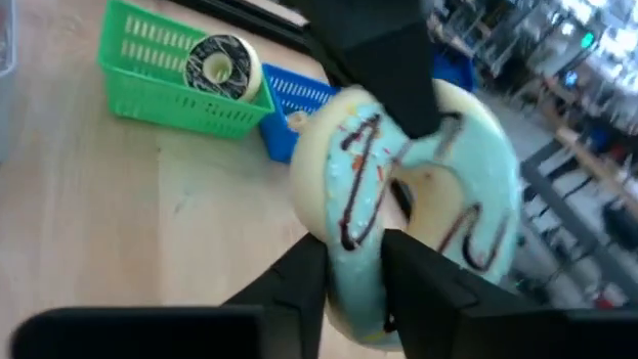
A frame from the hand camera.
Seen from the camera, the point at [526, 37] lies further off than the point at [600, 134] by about 2.09 metres.
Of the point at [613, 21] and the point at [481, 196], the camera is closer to the point at [481, 196].
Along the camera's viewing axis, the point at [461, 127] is 0.11 metres out.
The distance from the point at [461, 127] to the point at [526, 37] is 5.72 metres.
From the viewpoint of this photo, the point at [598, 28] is 4.16 metres away.
